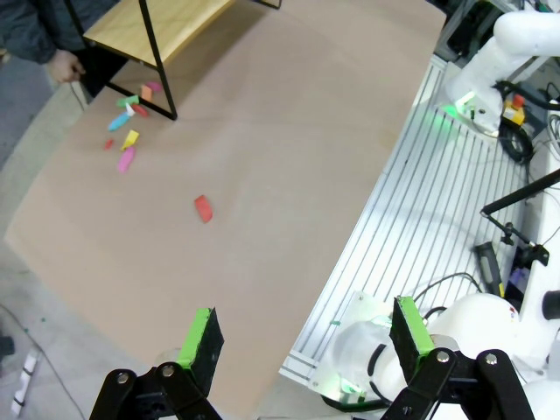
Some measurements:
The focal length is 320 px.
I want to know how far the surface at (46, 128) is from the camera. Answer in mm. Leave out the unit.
1397
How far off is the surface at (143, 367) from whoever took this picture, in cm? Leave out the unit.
120.8
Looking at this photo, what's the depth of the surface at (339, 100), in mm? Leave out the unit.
631
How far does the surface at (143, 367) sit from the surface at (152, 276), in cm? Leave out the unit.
99.8
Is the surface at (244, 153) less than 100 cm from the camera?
Yep.
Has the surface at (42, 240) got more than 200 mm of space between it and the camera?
Yep.
